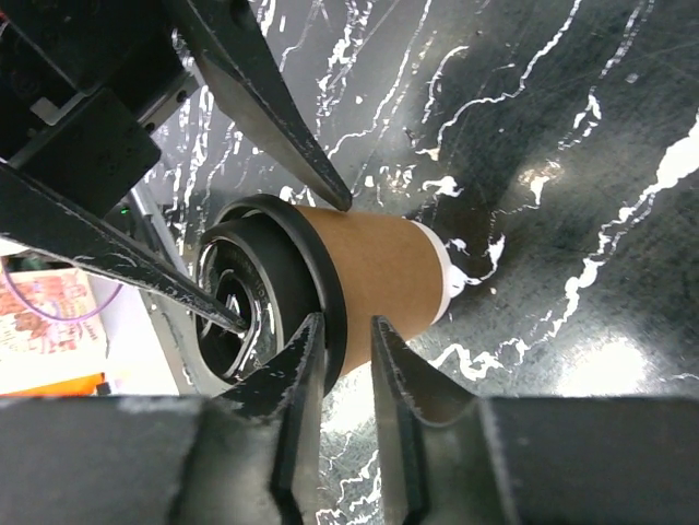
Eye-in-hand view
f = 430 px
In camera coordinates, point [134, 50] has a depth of 14 cm.
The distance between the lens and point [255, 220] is 16 cm.
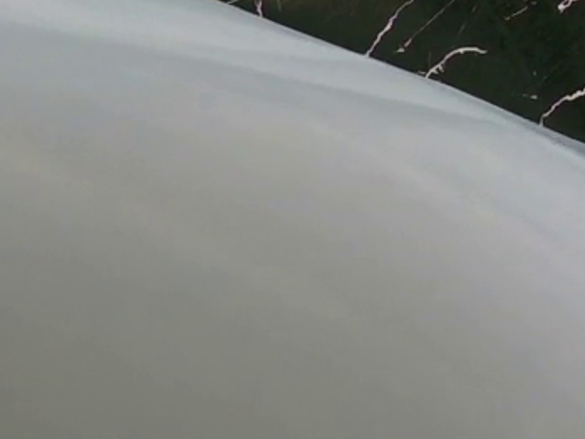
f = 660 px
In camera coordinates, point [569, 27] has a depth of 24 cm.
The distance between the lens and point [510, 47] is 25 cm.
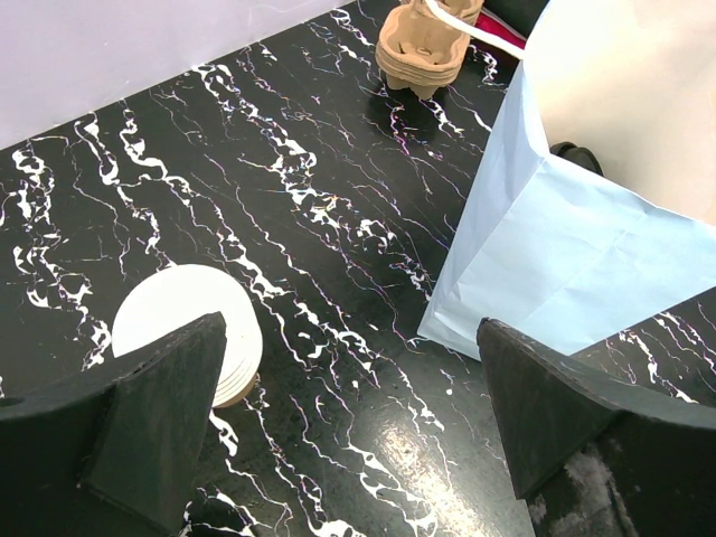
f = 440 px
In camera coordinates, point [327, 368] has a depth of 42 cm.
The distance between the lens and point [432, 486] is 38 cm.
